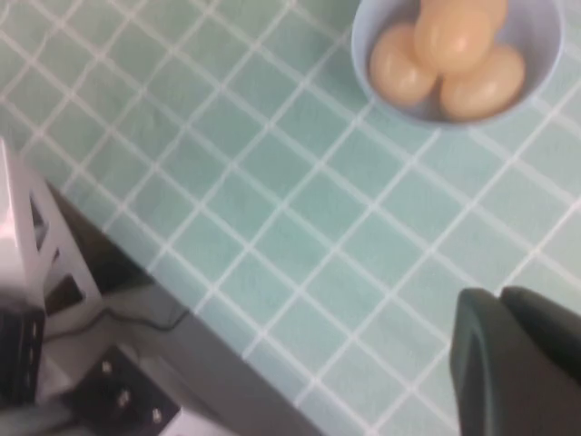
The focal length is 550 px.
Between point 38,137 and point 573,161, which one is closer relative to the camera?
point 573,161

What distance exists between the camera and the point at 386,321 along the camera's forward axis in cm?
36.0

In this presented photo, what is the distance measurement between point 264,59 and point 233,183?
0.09m

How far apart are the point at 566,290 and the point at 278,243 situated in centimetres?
18.4

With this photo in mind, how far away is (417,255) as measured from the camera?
0.36 meters

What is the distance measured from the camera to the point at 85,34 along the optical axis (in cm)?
43.8

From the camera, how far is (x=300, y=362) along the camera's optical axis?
1.217 ft

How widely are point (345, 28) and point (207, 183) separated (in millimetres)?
147

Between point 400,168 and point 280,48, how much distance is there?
0.12 meters

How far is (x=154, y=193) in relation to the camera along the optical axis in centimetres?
40.9

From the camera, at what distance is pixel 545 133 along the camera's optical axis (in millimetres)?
351

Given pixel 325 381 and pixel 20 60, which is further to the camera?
pixel 20 60

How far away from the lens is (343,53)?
0.39 m

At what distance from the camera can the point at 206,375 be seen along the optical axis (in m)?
0.39

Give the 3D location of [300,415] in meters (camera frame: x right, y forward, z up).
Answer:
(0.012, 0.371, -0.129)

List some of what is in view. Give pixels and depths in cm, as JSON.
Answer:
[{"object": "blue bowl", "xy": [545, 41], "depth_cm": 33.3}]

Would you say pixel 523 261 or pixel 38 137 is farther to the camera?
pixel 38 137

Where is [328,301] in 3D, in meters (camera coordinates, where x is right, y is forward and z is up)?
(0.030, 0.371, -0.052)
